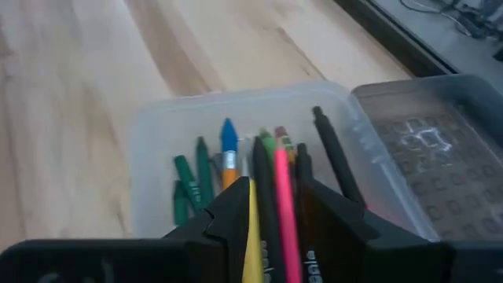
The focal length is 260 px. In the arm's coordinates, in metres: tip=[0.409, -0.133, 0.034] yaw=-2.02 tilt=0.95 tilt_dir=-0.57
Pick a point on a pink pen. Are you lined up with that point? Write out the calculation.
Pink pen: pixel (280, 196)
Where the gripper would land if lowered straight down: (266, 204)
Error right in the picture: about 0.007 m
Error up in the picture: about 0.004 m
Picture right, in the arm's axes = (cos(yaw), sin(yaw)) = (cos(-2.02), sin(-2.02)) = (-0.434, -0.901)
Picture up, in the arm's axes = (-sin(yaw), cos(yaw)) = (0.901, -0.434)
Move = error right * picture right + error up * picture up = 0.007 * (-0.434, -0.901) + 0.004 * (0.901, -0.434) = (0.001, -0.008) m
New position = tip + move = (0.409, -0.133) + (0.001, -0.008) = (0.410, -0.141) m
Length of the move = sqrt(0.001^2 + (-0.008)^2) = 0.008 m
Lined up (within 0.02 m)? 0.008 < 0.02, so yes
